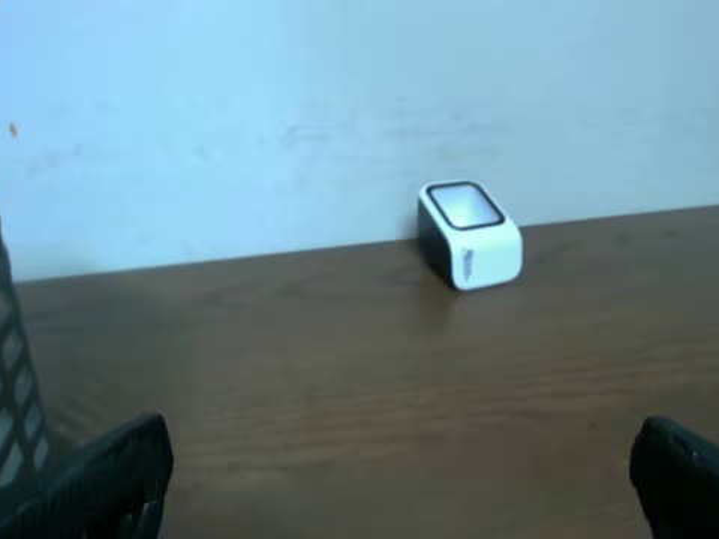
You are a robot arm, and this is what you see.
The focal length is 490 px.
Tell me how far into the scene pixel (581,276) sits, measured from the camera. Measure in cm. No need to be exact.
around 55 cm

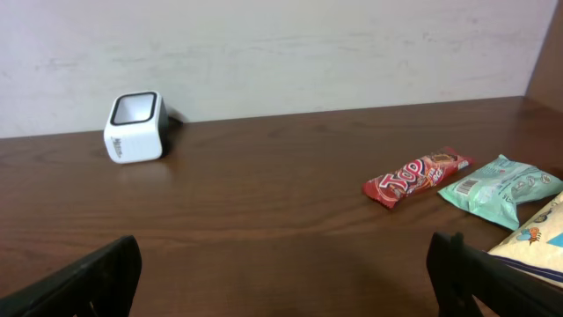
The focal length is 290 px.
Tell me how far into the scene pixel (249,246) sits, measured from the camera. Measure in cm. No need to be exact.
around 31 cm

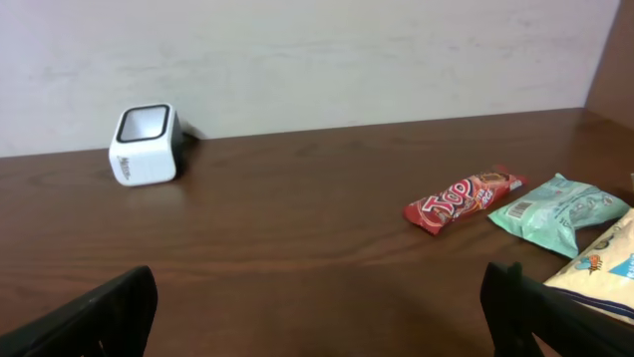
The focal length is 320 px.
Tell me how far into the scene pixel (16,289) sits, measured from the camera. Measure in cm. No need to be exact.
around 32 cm

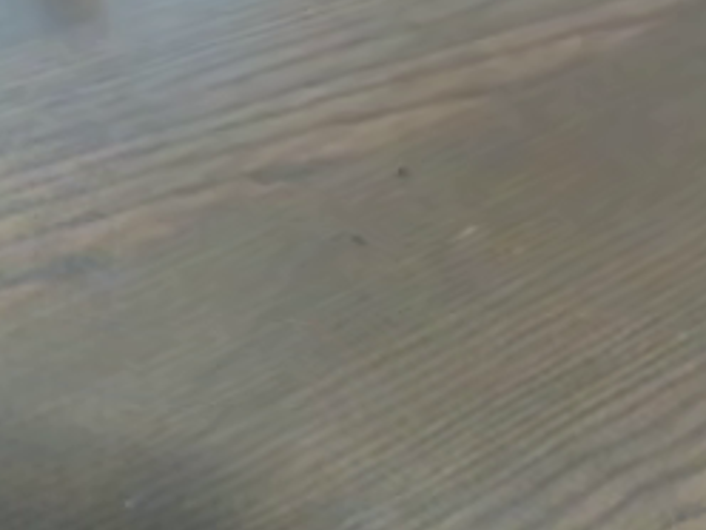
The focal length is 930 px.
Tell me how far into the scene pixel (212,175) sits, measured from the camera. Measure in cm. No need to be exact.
around 33 cm

